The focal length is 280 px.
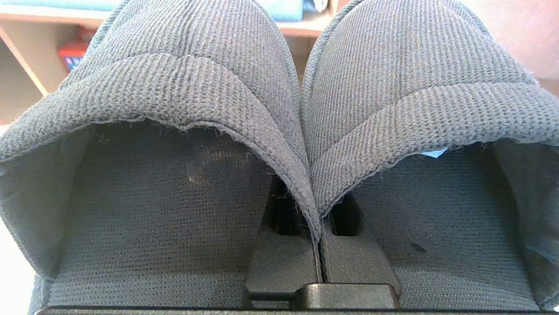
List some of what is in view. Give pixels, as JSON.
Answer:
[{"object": "slippers", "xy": [279, 110]}]

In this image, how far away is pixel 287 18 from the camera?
25.79 inches

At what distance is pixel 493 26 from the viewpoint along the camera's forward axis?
1126mm
